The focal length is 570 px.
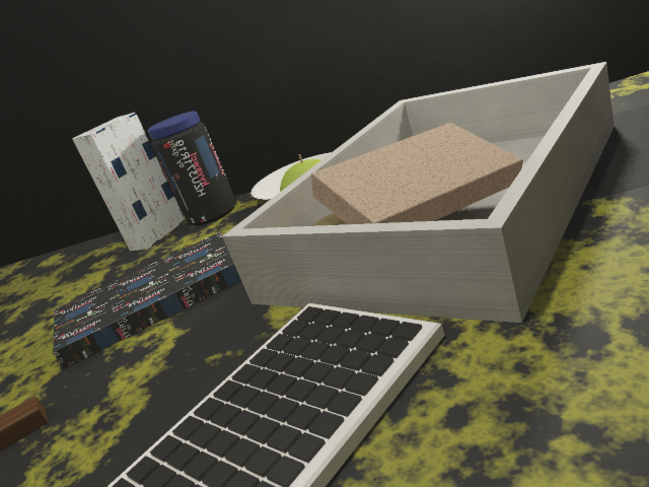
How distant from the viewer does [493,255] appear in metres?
0.382

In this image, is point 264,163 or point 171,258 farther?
point 264,163

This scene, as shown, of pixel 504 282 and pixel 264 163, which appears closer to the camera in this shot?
pixel 504 282

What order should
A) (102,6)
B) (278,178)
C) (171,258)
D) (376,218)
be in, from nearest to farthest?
(376,218) < (171,258) < (278,178) < (102,6)

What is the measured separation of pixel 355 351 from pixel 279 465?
102mm

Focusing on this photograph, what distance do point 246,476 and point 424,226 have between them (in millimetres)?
201

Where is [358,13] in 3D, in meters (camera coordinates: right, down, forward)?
(0.058, -0.395, 0.988)

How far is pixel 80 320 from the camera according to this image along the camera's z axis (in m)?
0.598

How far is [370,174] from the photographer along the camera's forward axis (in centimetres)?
54.2

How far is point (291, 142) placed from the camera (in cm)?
109.0

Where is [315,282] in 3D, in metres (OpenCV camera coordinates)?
(-0.007, 0.033, 0.490)

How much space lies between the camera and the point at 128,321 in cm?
57.3

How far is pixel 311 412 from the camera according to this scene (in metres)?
0.358

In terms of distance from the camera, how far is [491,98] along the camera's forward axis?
0.707 metres

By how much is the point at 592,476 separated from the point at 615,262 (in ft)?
0.651

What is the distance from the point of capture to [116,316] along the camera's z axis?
1.896ft

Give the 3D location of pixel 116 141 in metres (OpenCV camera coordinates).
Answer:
(-0.281, -0.138, 0.775)

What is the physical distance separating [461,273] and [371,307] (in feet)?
0.306

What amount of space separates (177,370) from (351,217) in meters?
0.200

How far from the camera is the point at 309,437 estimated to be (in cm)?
33.9

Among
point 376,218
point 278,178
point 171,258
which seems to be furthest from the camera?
point 278,178

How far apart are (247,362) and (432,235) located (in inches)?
6.66

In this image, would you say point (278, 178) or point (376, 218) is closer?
point (376, 218)
